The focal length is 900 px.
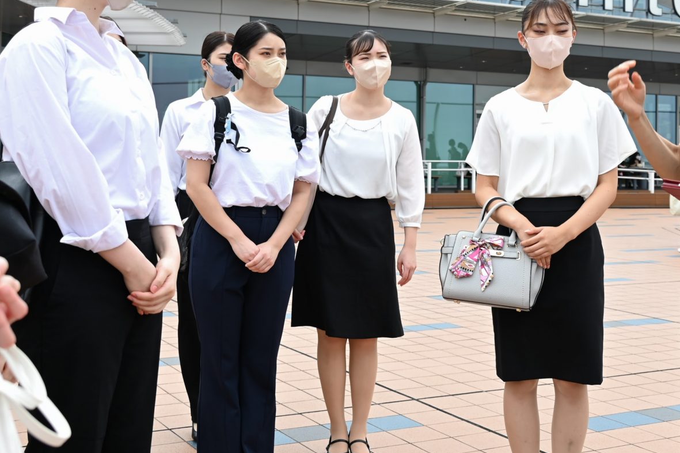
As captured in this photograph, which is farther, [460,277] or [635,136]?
[460,277]

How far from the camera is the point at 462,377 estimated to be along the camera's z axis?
5.82 metres

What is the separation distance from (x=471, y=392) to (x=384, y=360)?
95 centimetres

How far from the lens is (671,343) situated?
6.92m

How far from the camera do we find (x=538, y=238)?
333cm

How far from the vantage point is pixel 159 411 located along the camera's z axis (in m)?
5.07

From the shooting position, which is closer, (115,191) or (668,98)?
(115,191)

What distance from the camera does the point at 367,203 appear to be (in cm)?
424

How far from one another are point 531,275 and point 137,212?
156cm

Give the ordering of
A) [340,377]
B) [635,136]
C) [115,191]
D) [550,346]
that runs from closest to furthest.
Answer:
[115,191] < [635,136] < [550,346] < [340,377]

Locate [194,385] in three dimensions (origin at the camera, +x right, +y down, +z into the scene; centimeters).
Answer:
(-75, 81, 475)

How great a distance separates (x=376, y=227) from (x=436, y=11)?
61.3ft

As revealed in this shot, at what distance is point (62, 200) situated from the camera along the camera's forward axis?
220cm

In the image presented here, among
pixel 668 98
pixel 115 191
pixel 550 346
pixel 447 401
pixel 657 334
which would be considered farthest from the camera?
pixel 668 98

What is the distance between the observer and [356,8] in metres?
21.3

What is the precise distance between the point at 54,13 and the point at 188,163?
5.09 feet

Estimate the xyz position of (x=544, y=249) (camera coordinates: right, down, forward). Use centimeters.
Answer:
(76, 8, 333)

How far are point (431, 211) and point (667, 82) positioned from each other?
43.4 ft

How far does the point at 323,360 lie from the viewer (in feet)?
14.2

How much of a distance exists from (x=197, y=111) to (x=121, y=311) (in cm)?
175

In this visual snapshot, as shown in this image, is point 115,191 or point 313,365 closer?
point 115,191

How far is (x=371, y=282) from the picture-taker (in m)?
4.20

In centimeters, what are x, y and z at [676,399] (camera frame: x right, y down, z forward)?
(195, 99, 530)
